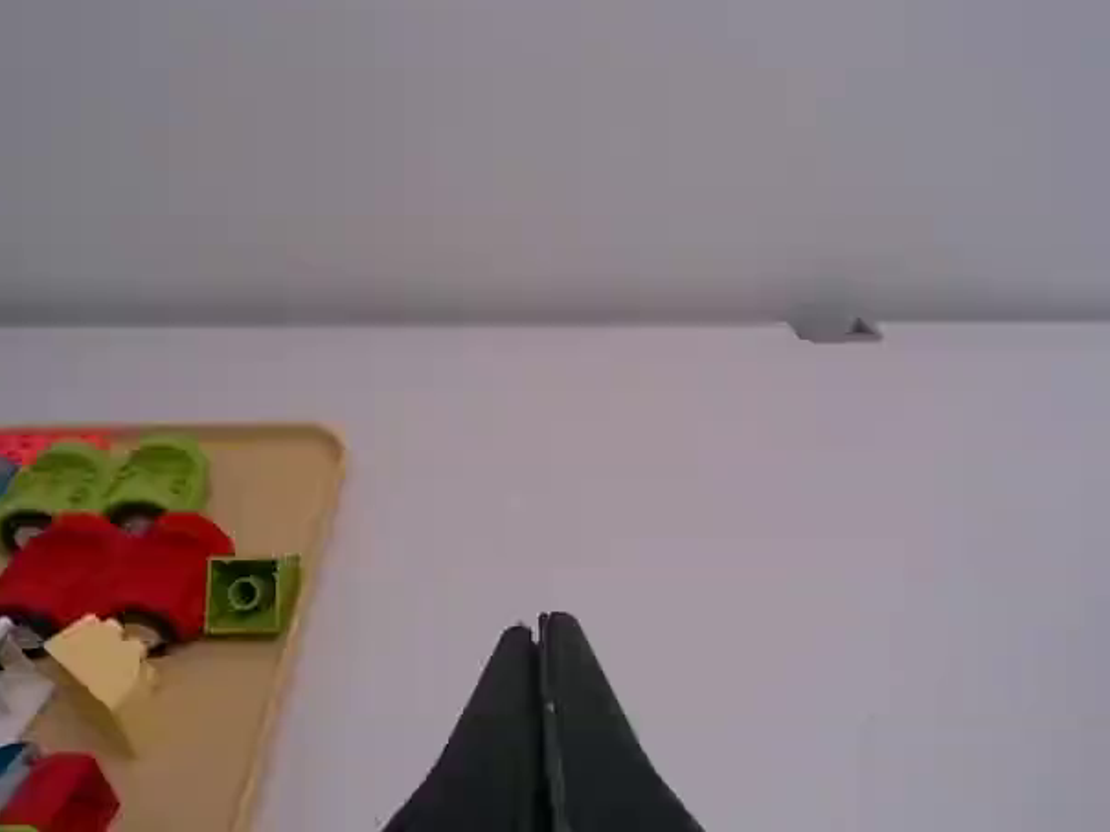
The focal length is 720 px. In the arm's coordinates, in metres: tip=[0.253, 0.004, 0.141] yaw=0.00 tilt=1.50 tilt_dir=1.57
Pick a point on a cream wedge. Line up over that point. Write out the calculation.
Cream wedge: at (103, 676)
Where the gripper would land: below the picture
Offset right in the picture ≈ -0.161 m
Offset up in the picture ≈ 0.109 m
Picture right, in the arm's axes = (cos(yaw), sin(yaw)) = (cos(0.00), sin(0.00)) = (1.000, 0.000)
Picture up, in the arm's axes = (-sin(yaw), cos(yaw)) = (0.000, 1.000)
Move = offset right × picture right + offset up × picture up = -0.161 × (1.000, 0.000) + 0.109 × (0.000, 1.000) = (-0.161, 0.109) m
Target = tip + move = (0.253, 0.004) + (-0.161, 0.109) = (0.092, 0.113) m
Distance to move = √((-0.161)² + 0.109²) = 0.194 m
Lined up before moving (within 0.02 m)? 0.194 ≥ 0.02, so no
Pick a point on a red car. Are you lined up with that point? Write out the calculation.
Red car: at (173, 572)
Where the gripper would land: below the picture
Offset right in the picture ≈ -0.160 m
Offset up in the picture ≈ 0.165 m
Picture right, in the arm's axes = (cos(yaw), sin(yaw)) = (cos(0.00), sin(0.00)) = (1.000, 0.000)
Picture up, in the arm's axes = (-sin(yaw), cos(yaw)) = (0.000, 1.000)
Move = offset right × picture right + offset up × picture up = -0.160 × (1.000, 0.000) + 0.165 × (0.000, 1.000) = (-0.160, 0.165) m
Target = tip + move = (0.253, 0.004) + (-0.160, 0.165) = (0.093, 0.169) m
Distance to move = √((-0.160)² + 0.165²) = 0.230 m
Lined up (within 0.02 m)? 0.230 ≥ 0.02, so no
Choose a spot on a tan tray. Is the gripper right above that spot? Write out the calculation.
Tan tray: at (283, 474)
Where the gripper would land: below the picture
Offset right in the picture ≈ -0.145 m
Offset up in the picture ≈ 0.264 m
Picture right, in the arm's axes = (cos(yaw), sin(yaw)) = (cos(0.00), sin(0.00)) = (1.000, 0.000)
Picture up, in the arm's axes = (-sin(yaw), cos(yaw)) = (0.000, 1.000)
Move = offset right × picture right + offset up × picture up = -0.145 × (1.000, 0.000) + 0.264 × (0.000, 1.000) = (-0.145, 0.264) m
Target = tip + move = (0.253, 0.004) + (-0.145, 0.264) = (0.108, 0.268) m
Distance to move = √((-0.145)² + 0.264²) = 0.301 m
Lined up (within 0.02 m)? 0.301 ≥ 0.02, so no
